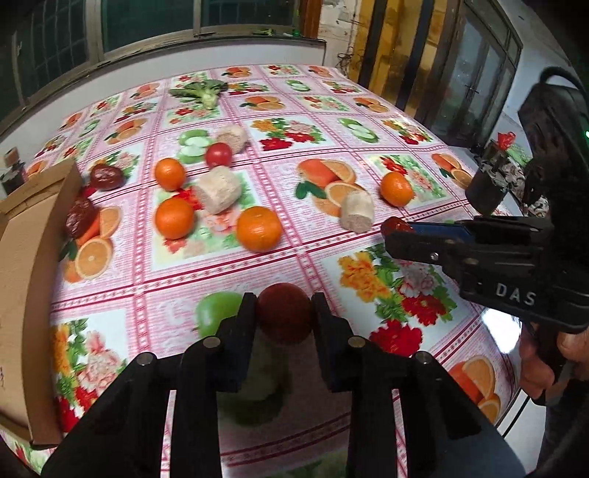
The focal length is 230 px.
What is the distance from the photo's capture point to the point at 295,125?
0.977 feet

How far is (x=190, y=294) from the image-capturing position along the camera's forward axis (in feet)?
0.461

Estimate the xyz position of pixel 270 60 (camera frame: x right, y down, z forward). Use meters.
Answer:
(-0.079, -1.080, 1.036)

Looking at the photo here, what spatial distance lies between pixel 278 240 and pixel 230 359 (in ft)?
0.320

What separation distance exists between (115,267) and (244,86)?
18.51 inches

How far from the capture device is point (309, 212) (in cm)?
19.5

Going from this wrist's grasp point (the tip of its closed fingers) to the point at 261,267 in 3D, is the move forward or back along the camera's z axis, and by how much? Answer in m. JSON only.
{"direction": "forward", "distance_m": 0.028}

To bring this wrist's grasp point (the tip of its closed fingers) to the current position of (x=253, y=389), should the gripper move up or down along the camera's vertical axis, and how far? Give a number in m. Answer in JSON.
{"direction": "down", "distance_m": 0.049}

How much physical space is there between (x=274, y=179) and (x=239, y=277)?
0.111 m

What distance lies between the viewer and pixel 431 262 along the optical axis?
11.3cm

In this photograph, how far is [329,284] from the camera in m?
0.155

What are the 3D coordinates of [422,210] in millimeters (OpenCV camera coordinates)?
(153, -33, 215)

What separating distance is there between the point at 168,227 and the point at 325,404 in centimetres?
15.7

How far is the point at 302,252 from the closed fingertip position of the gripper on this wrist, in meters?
0.049

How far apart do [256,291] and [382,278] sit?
0.095 metres

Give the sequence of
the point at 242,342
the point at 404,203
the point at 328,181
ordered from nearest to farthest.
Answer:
the point at 242,342, the point at 404,203, the point at 328,181

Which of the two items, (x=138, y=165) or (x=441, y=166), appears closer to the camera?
(x=138, y=165)

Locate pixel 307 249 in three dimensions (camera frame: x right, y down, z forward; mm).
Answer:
(18, 6, 172)

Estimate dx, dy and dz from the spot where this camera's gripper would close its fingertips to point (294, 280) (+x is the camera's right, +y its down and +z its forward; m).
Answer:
(0.008, -0.007, 0.024)

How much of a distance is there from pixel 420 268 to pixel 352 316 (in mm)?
81

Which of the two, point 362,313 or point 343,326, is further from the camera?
point 362,313

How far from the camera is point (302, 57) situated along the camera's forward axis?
3.523ft

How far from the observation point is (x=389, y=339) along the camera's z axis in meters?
0.129

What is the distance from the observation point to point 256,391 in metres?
0.107

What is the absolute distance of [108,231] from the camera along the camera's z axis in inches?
6.47

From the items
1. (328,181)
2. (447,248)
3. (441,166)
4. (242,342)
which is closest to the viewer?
(242,342)

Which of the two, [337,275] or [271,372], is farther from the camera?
[337,275]
